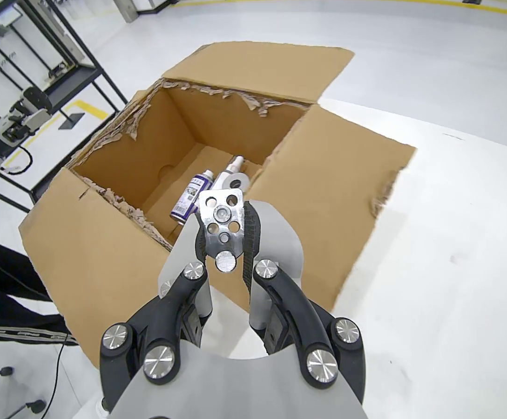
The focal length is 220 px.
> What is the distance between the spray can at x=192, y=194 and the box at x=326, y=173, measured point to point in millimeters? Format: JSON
{"value_mm": 238}
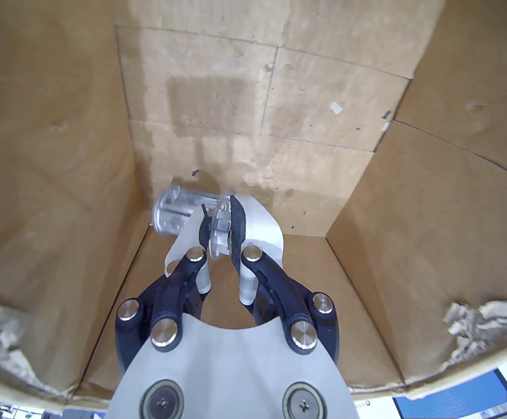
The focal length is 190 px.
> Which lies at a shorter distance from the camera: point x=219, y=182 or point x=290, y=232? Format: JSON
{"value": "point x=219, y=182"}
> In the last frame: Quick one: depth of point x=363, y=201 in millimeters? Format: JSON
{"value_mm": 189}
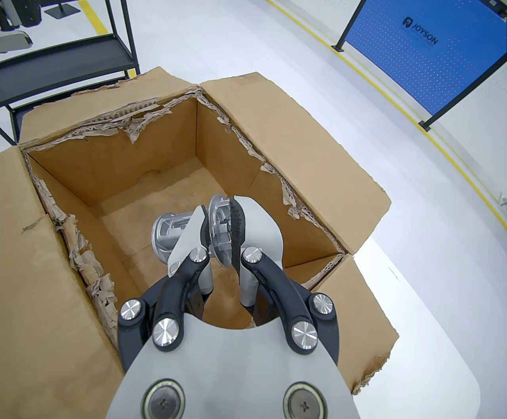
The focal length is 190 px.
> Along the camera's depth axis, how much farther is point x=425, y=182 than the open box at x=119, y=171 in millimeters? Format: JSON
{"value_mm": 1312}
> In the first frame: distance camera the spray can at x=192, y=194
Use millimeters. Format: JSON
{"value_mm": 384}
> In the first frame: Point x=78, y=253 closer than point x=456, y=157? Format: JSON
{"value": true}
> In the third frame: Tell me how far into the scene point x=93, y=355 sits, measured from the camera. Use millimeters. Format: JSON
{"value_mm": 135}
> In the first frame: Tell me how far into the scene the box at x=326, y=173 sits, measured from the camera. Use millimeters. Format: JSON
{"value_mm": 230}
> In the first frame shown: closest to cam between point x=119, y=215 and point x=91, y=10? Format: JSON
{"value": "point x=119, y=215"}
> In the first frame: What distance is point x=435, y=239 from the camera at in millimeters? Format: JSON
{"value_mm": 305}
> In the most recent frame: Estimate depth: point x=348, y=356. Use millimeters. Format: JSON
{"value_mm": 187}
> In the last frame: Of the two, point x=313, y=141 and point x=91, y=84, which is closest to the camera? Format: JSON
{"value": "point x=313, y=141"}
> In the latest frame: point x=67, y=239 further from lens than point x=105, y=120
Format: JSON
{"value": false}
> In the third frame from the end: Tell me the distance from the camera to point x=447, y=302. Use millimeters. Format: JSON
{"value_mm": 267}
